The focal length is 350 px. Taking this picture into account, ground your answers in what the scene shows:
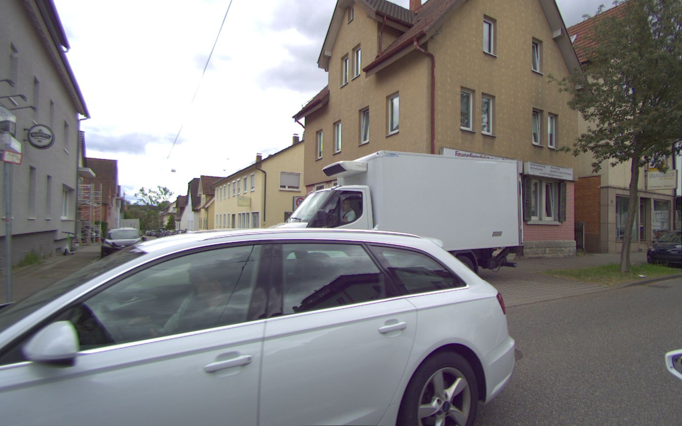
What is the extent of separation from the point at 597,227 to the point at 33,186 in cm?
2559

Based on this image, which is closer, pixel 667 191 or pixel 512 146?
pixel 512 146

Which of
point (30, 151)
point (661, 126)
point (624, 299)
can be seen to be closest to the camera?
point (624, 299)

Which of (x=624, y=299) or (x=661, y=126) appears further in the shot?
(x=661, y=126)

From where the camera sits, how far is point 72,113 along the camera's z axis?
20857 mm

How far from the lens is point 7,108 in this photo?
408 inches

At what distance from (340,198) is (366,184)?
0.72 meters

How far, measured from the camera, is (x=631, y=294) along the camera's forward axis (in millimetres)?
7698

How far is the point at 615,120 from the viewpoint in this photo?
9855mm

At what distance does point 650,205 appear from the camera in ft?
74.2

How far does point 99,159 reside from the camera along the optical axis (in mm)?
63292

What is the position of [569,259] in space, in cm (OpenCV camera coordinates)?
(900, 168, 1396)

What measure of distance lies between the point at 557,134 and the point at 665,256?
6203 millimetres

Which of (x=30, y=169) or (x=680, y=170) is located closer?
(x=30, y=169)

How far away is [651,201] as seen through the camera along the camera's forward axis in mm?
22576

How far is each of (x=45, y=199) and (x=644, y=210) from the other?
31399 mm

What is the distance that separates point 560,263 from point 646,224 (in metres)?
15.7

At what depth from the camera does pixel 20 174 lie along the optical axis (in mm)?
11711

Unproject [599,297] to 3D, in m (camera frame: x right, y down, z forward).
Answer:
(5.34, 1.64, 7.31)

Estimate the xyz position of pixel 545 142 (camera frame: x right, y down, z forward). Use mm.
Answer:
(8882, -3084, 15374)

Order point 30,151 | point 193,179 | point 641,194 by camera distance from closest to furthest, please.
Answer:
point 30,151, point 641,194, point 193,179

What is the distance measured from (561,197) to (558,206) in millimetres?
433

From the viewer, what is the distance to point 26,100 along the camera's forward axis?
39.6 feet
